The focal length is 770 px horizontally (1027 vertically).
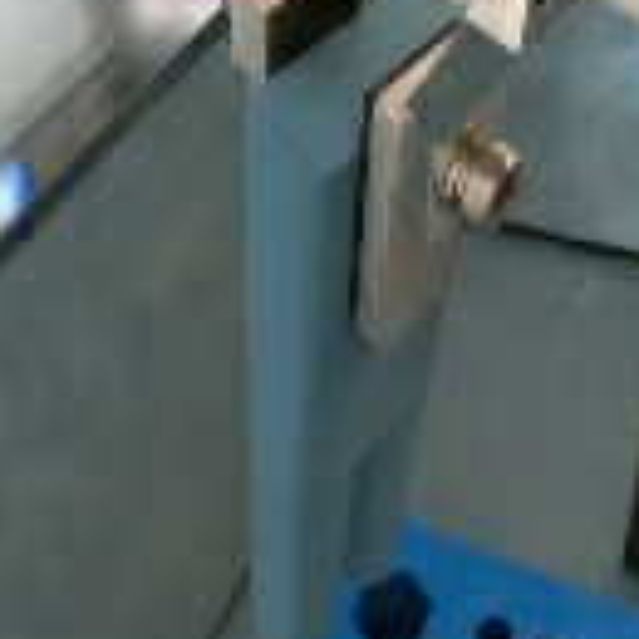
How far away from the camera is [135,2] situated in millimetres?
1095

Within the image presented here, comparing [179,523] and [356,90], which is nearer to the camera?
[356,90]

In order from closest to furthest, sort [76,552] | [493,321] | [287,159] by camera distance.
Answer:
[287,159] < [76,552] < [493,321]

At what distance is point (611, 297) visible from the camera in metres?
0.606

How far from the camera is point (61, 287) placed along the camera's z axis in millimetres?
463

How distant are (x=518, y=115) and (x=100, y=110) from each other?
0.544 m

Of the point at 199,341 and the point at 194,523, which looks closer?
the point at 194,523

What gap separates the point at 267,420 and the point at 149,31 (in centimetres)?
100.0

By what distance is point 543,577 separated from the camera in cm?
40.7

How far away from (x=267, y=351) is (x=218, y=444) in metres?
0.358

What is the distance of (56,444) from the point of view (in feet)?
1.433

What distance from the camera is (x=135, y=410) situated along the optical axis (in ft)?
1.548

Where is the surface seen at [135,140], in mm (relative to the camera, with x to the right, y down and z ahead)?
(-123, -89, 519)

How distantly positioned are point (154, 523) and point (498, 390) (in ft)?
0.848

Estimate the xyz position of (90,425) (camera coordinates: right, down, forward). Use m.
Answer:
(-0.136, 0.047, 0.452)

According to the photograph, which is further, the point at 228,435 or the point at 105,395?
the point at 228,435

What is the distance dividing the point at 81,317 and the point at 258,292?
34.8cm

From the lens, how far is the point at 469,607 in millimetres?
403

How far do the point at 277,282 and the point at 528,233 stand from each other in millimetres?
560

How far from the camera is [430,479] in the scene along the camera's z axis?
0.523 meters

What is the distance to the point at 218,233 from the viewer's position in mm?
542

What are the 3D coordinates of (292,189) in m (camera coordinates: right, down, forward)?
(-0.004, -0.016, 0.126)

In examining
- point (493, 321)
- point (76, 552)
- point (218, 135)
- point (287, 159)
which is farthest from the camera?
point (493, 321)
